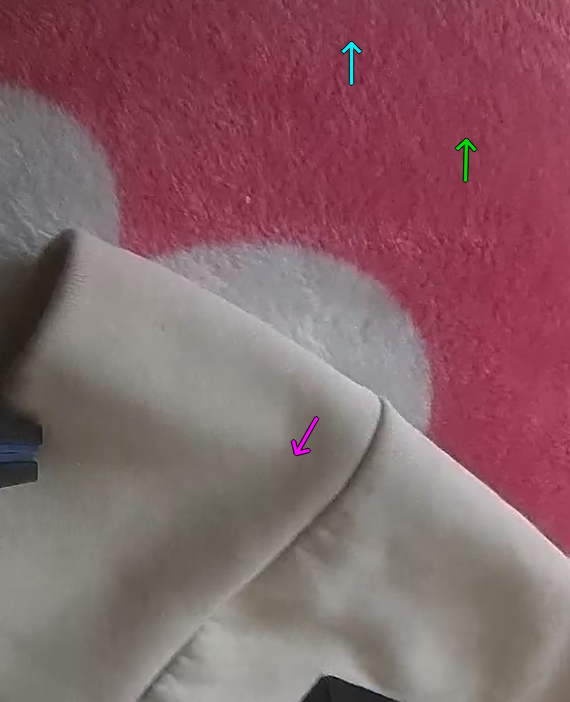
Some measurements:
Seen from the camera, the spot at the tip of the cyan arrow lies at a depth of 13.4cm.
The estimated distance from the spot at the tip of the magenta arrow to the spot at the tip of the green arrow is 8.5cm.
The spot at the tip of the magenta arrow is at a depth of 15.8cm.
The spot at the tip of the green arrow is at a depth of 14.8cm.
